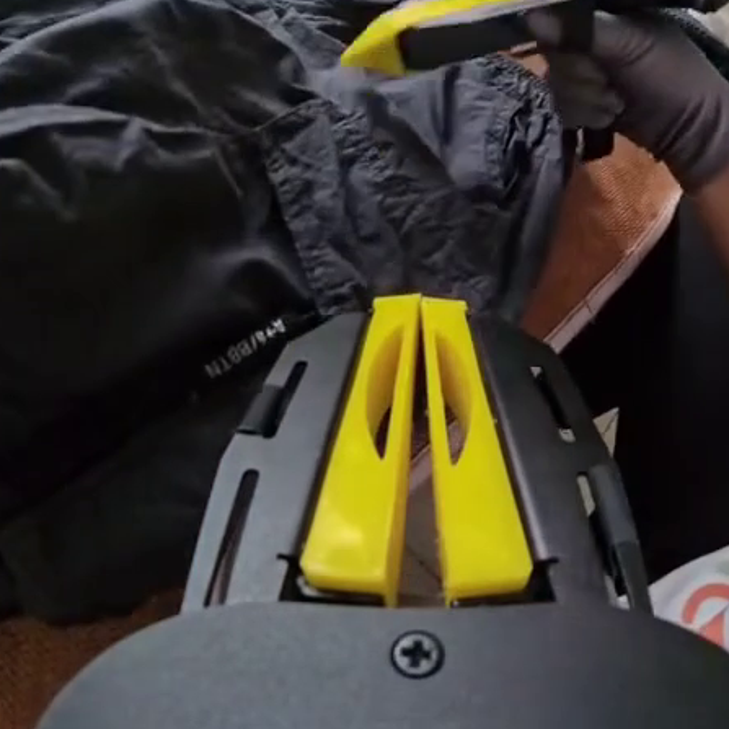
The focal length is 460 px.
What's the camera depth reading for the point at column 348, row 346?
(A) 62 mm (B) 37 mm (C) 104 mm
C
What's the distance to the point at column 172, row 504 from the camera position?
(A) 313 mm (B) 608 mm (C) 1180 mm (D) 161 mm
D
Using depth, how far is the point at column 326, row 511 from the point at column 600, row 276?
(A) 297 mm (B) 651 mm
A
